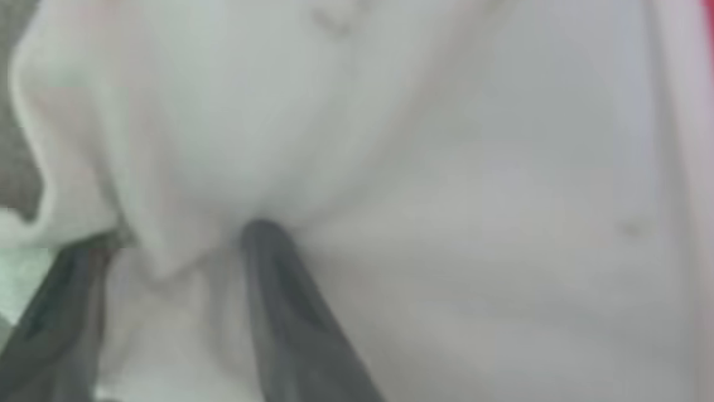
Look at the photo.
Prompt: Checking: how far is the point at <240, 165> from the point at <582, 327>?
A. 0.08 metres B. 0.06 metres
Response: B

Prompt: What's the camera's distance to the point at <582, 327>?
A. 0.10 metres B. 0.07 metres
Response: A

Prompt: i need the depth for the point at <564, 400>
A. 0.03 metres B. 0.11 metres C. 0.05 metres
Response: B

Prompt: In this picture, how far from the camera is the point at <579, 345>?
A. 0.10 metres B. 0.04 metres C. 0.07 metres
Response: A

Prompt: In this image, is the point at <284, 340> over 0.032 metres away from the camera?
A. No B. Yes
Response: B

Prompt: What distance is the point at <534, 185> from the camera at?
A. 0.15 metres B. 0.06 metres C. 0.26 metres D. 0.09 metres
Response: D

